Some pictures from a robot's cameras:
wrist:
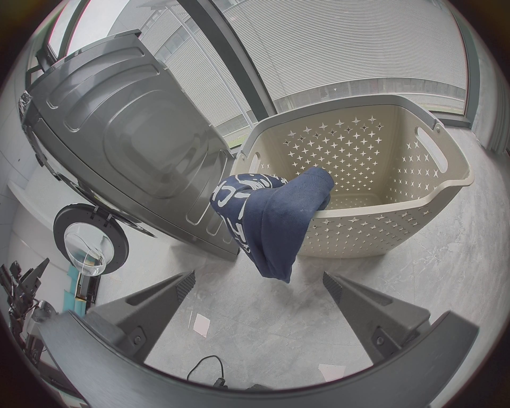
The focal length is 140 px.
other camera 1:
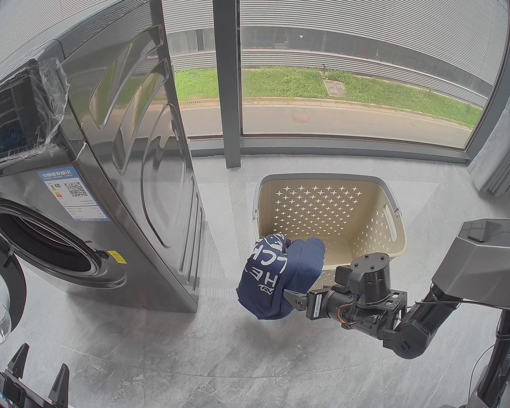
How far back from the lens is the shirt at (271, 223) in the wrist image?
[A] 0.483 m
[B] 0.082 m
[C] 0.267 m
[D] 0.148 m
D
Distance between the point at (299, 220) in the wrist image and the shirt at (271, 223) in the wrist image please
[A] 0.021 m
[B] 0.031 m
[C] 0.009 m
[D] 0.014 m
B
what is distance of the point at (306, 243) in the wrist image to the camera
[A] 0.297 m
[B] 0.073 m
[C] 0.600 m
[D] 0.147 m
A
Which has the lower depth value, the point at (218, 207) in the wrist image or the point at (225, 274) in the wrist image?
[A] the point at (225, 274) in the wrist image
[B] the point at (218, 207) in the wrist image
B
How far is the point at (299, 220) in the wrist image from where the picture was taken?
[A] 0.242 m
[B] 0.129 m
B
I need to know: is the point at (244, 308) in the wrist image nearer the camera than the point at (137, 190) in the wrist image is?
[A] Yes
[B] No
B
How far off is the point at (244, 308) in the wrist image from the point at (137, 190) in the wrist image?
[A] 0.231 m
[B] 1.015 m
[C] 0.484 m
C
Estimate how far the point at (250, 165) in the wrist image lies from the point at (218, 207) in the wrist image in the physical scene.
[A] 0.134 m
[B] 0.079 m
A
